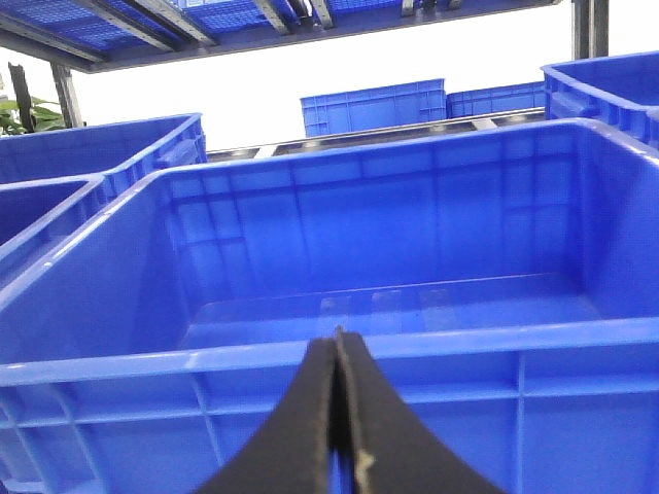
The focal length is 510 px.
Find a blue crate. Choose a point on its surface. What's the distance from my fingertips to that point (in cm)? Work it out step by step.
Where the fingertips would meet: pixel (339, 374), depth ≈ 11.7 cm
Blue crate: pixel (415, 102), depth ≈ 152.0 cm
Ahead = object depth - fingertip depth = 152.0 - 11.7 = 140.3 cm
Right of the fingertips ≈ 26.4 cm
Down from the fingertips ≈ -43.0 cm
Total distance = √(ahead² + right² + down²) = √(140.3² + 26.4² + (-43.0)²) = 149.1 cm
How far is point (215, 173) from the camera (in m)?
0.512
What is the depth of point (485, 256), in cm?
52.9
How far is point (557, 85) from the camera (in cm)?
68.8
